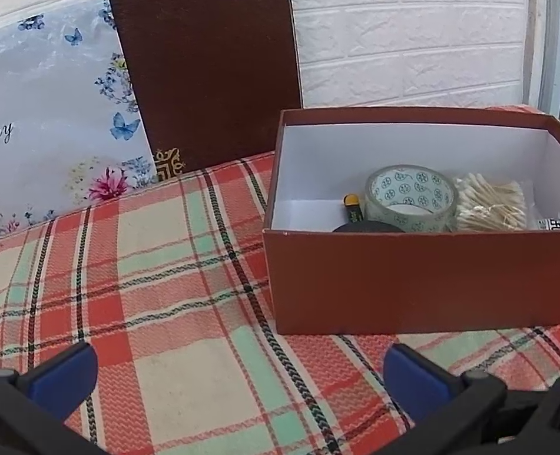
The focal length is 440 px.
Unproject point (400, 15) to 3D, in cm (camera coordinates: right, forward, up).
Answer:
(17.5, 55.5, 29.8)

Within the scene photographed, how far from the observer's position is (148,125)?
0.493 metres

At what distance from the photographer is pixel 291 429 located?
0.259 metres

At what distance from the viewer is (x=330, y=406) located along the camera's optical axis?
0.887 feet

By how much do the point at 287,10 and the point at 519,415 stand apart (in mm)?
502

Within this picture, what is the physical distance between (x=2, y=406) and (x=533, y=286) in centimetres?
30.9

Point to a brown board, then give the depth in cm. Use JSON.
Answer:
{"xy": [208, 65], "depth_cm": 48.3}

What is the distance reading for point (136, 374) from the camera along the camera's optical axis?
0.300 m

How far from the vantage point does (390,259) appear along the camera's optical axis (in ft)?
0.862

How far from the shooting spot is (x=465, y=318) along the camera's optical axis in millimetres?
298

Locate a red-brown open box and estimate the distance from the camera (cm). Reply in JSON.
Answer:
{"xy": [437, 278], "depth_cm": 27.1}

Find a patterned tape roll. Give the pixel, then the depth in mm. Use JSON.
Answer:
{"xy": [408, 195], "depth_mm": 416}

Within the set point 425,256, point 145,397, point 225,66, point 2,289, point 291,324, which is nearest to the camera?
point 425,256

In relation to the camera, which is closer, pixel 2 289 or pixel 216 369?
pixel 216 369

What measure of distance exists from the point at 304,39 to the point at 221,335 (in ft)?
1.277

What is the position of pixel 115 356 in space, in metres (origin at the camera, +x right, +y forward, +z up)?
(-0.127, 0.314, -0.100)

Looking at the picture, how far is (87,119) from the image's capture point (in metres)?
0.461

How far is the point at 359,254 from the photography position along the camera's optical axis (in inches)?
10.31

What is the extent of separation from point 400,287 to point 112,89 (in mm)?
374

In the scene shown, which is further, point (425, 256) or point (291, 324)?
point (291, 324)
